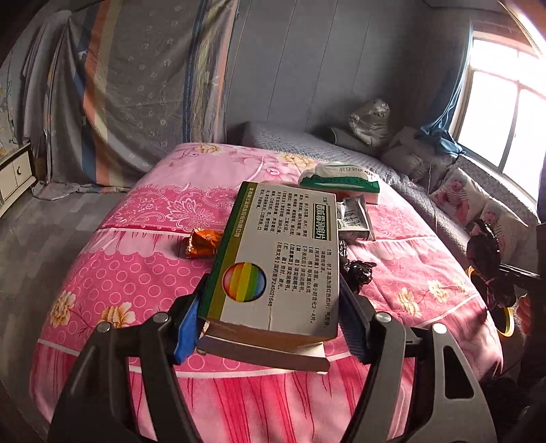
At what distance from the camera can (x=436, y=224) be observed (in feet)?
2.896

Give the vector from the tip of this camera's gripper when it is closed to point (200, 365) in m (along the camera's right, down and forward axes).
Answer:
(-0.059, 0.082, 0.004)

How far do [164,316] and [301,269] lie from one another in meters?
0.066

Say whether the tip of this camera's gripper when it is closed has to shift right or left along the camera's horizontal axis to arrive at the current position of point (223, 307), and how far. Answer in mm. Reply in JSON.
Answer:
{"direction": "left", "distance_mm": 21}

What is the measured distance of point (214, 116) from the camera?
1278 millimetres

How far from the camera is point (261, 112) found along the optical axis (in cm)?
177.7

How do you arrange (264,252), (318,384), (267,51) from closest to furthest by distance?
(264,252) < (318,384) < (267,51)

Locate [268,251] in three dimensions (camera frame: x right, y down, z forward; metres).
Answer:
(-0.002, 0.015, 0.105)

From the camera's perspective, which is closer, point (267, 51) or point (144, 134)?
point (144, 134)

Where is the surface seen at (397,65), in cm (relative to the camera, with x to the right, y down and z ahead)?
(140.0, -176.1, 155.6)

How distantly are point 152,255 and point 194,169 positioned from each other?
263 millimetres

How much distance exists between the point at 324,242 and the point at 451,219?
1497mm

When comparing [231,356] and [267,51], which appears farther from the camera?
[267,51]

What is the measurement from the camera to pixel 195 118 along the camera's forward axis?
1234mm

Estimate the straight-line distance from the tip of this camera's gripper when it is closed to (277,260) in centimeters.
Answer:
3.3

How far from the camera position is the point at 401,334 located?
5.9cm

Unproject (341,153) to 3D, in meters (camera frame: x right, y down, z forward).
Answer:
(0.524, -0.528, 1.499)

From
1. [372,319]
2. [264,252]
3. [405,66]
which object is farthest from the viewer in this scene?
[405,66]

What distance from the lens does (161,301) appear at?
6.91 inches

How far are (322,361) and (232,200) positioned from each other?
308 millimetres

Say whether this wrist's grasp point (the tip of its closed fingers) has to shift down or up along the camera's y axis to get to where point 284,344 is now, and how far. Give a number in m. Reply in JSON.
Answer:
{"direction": "down", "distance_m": 0.019}

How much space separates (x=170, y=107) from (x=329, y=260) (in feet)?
4.887

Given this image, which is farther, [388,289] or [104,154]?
[104,154]

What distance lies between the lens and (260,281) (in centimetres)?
9.4

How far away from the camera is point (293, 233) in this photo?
114 mm

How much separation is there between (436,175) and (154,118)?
2252 millimetres

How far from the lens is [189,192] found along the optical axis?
1.144 ft
